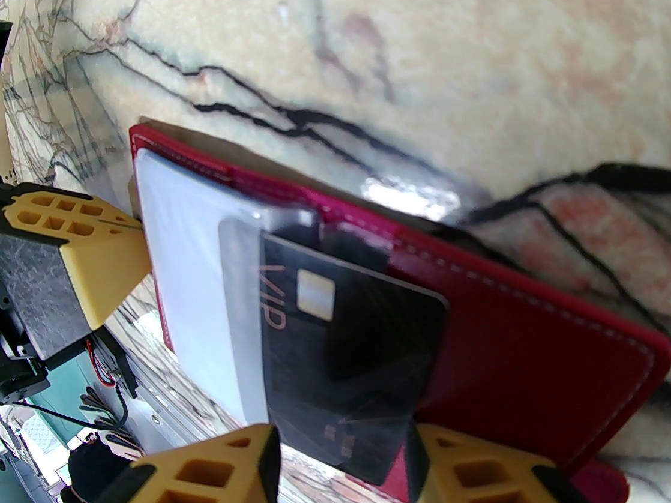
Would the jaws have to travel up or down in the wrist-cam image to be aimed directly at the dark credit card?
up
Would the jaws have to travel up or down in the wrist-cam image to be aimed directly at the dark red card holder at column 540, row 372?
up
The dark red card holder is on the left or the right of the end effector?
right
